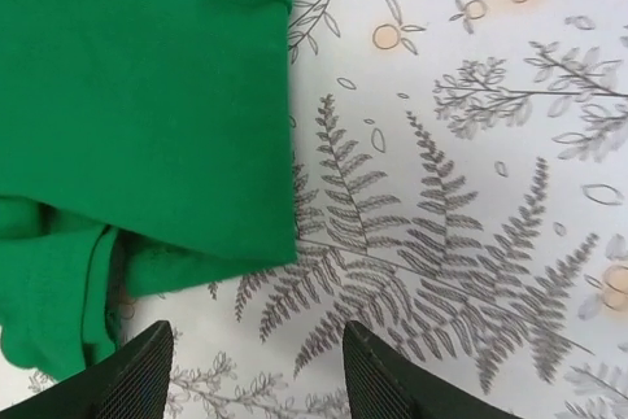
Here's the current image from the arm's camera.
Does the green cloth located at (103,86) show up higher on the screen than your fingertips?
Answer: Yes.
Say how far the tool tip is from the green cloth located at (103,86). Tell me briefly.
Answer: 3.9 inches, roughly.
